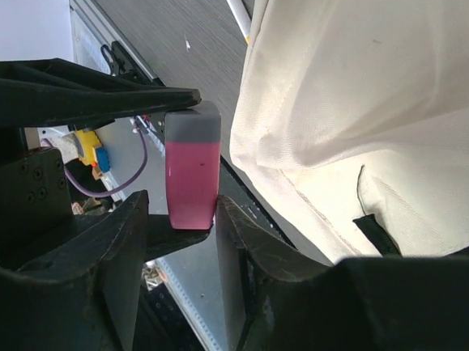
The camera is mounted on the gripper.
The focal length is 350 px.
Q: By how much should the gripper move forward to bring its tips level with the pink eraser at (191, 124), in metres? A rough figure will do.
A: 0.01 meters
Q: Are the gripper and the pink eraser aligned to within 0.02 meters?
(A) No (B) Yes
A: A
